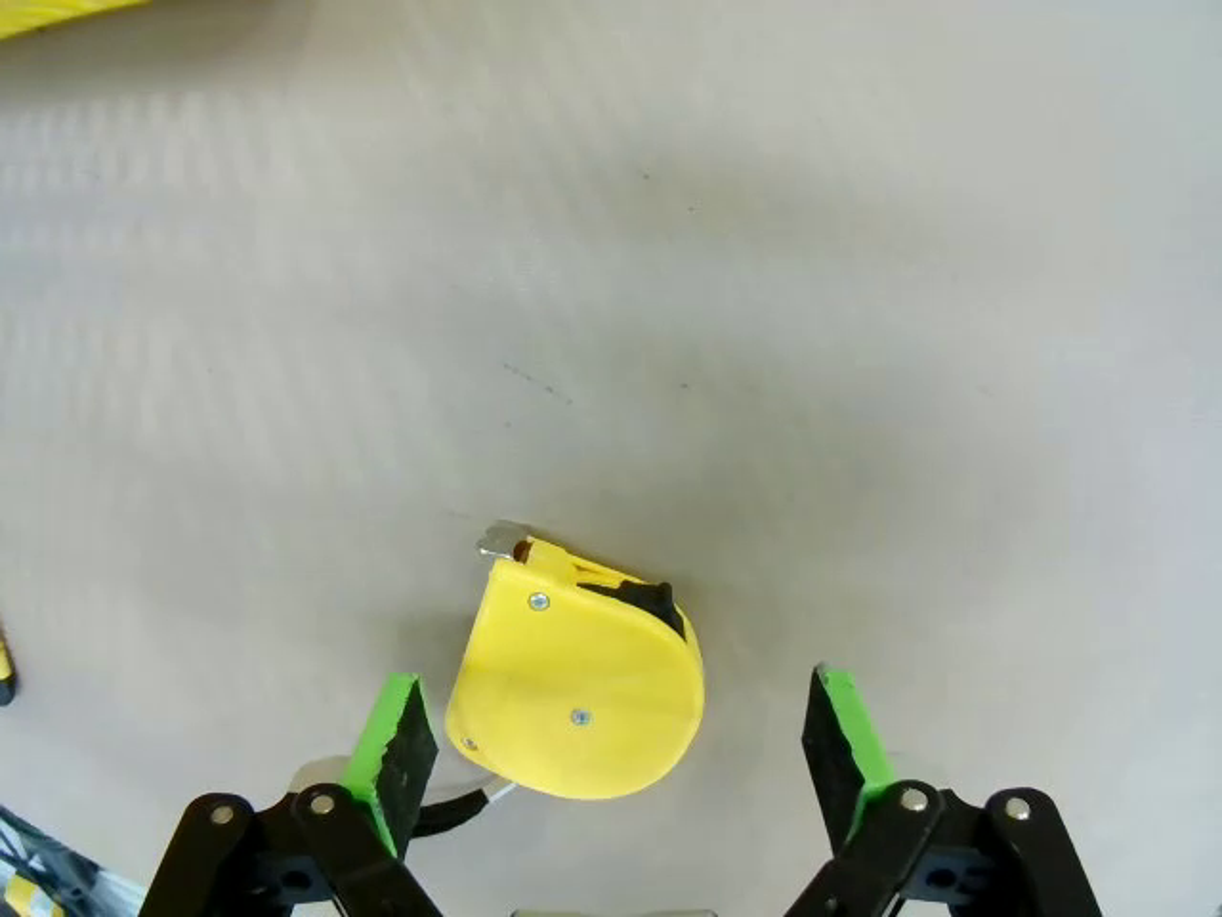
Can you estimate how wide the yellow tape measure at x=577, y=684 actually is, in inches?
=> about 2.1 in
